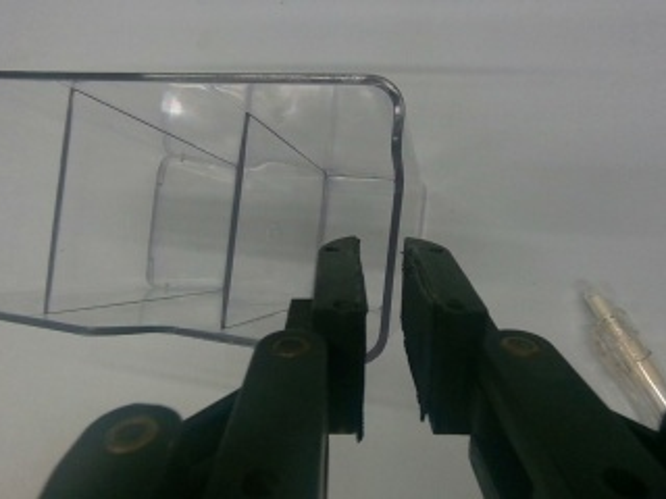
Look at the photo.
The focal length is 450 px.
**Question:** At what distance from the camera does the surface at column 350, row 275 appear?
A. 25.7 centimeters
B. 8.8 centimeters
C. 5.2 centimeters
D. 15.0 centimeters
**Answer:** B. 8.8 centimeters

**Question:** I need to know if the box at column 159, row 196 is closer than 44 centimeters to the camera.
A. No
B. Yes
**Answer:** B. Yes

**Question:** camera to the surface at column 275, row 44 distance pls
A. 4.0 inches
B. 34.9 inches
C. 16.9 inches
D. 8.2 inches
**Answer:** D. 8.2 inches

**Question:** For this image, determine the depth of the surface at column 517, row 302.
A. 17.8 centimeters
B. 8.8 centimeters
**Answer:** A. 17.8 centimeters

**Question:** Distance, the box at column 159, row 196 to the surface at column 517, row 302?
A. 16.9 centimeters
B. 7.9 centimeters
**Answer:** A. 16.9 centimeters

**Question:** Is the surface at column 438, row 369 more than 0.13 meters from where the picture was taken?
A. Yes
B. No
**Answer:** B. No

